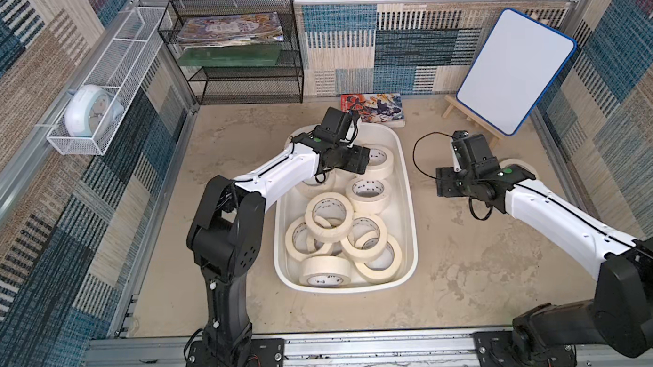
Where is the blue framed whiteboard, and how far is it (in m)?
(519, 55), 0.877 m
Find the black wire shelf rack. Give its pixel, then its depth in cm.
(244, 47), 82.8 cm
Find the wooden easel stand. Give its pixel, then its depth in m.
(453, 103), 1.116 m
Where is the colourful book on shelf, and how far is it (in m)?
(255, 27), 0.878 m
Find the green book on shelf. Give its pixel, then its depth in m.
(256, 54), 1.041 m
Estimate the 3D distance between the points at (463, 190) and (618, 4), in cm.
62.0
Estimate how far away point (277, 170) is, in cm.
59.2
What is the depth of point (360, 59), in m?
1.164
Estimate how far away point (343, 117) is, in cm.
76.7
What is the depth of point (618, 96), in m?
0.885
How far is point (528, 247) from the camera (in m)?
0.901
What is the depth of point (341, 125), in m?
0.767
